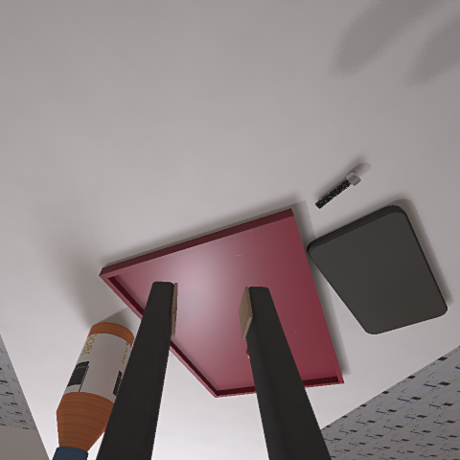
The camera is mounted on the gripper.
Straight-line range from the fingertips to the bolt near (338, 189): 13.1 cm.
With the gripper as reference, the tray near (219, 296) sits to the right.
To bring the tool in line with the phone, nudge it right.
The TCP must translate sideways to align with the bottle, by 11.0 cm to the left.
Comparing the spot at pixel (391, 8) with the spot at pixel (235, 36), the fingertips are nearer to the spot at pixel (235, 36).
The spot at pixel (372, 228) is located 15.7 cm from the end effector's fingertips.
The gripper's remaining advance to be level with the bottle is 2.7 cm.
